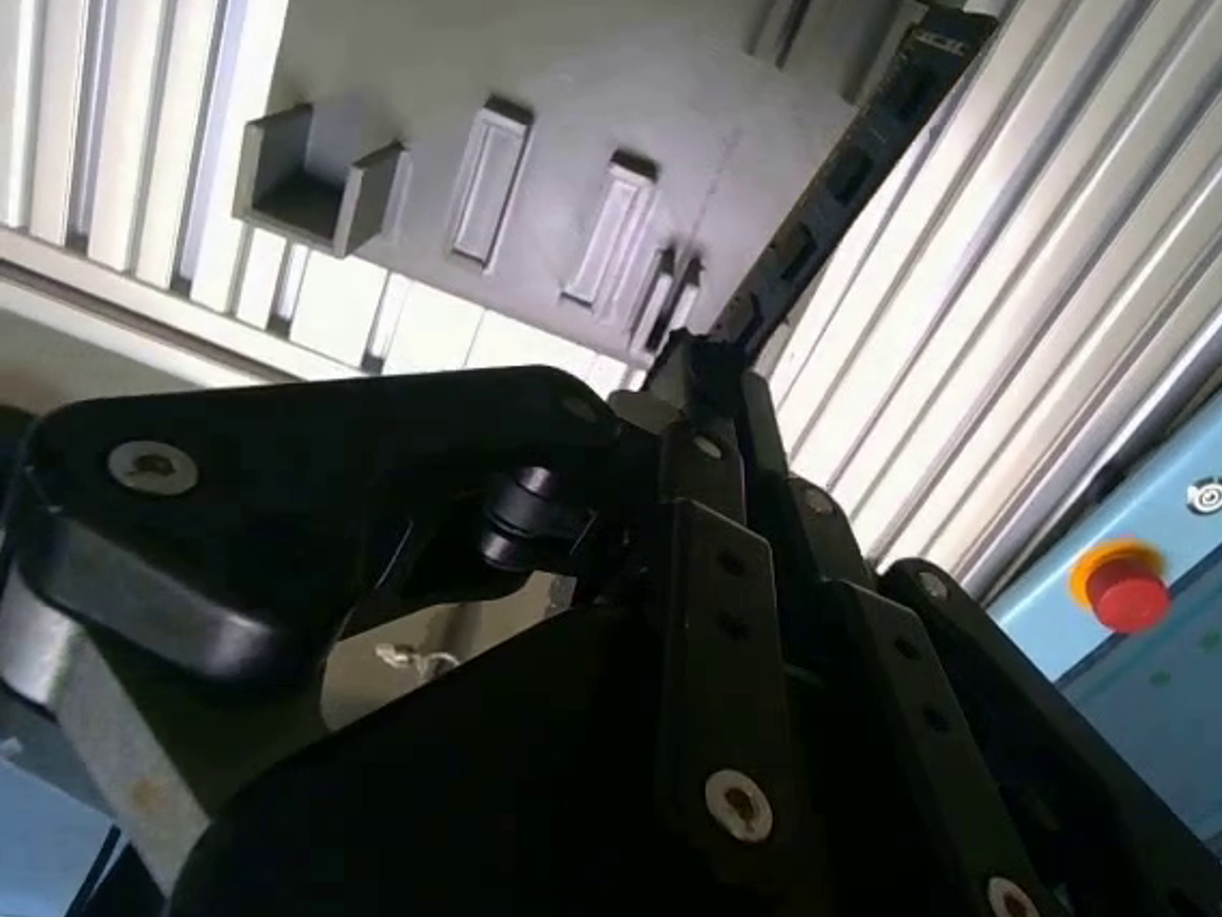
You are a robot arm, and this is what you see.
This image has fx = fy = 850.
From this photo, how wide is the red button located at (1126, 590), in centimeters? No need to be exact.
Around 3 centimeters across.

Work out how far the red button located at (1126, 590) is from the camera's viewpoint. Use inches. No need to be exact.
13 inches.

